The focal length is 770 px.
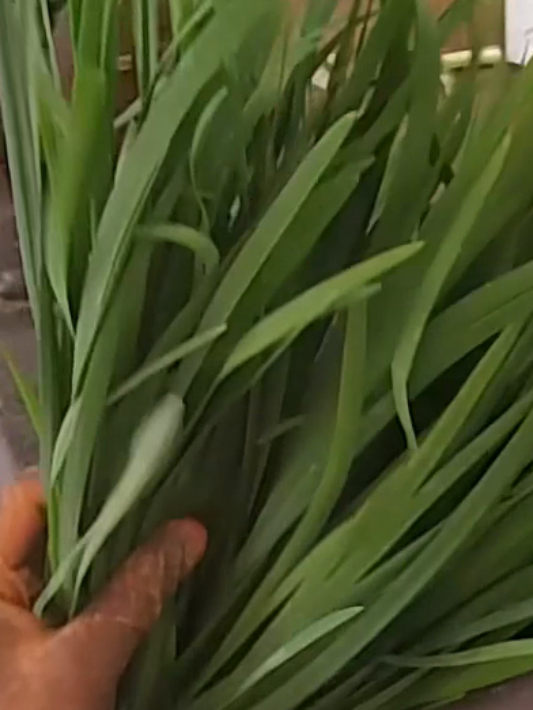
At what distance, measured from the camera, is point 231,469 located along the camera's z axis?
0.27 metres

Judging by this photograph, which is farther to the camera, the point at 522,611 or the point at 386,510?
the point at 522,611

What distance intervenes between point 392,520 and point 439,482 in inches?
0.81

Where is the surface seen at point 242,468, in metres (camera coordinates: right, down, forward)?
(-0.007, 0.041, 0.272)

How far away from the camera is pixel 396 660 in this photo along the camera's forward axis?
28.5cm

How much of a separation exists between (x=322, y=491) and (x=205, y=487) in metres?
0.05

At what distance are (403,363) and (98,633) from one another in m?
0.13

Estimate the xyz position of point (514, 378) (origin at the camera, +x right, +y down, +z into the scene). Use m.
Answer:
(0.075, 0.008, 0.224)

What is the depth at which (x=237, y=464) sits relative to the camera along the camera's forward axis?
0.887ft

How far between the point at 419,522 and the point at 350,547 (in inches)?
0.95

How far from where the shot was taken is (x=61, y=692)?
0.24 metres

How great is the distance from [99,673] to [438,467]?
12.8cm

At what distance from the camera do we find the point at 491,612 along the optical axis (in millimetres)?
281

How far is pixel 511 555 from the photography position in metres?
0.28

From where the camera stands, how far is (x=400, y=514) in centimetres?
23.9

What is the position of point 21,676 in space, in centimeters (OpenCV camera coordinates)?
(-7.5, 10.2, 24.6)

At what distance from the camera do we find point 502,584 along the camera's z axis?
0.28 meters

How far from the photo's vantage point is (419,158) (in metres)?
0.22
